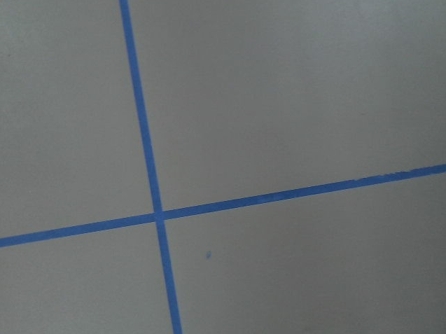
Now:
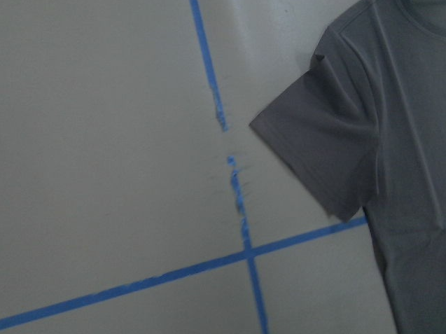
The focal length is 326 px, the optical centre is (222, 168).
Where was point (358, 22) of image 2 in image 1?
out of view
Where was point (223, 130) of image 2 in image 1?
out of view
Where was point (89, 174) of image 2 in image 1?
[367, 73]
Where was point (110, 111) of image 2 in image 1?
[387, 16]
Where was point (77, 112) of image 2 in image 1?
[359, 15]
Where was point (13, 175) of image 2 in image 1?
[306, 69]
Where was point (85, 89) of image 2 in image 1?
out of view
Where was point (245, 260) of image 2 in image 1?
out of view
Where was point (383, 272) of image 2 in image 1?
out of view
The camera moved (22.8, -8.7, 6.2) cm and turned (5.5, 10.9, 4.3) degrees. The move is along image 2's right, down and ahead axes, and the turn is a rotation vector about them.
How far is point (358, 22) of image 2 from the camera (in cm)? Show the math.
Same point in image 1: out of view, so can't triangulate
Depth ~ 45.1 cm
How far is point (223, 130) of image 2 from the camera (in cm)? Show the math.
Same point in image 1: out of view, so can't triangulate
Depth ~ 38.7 cm
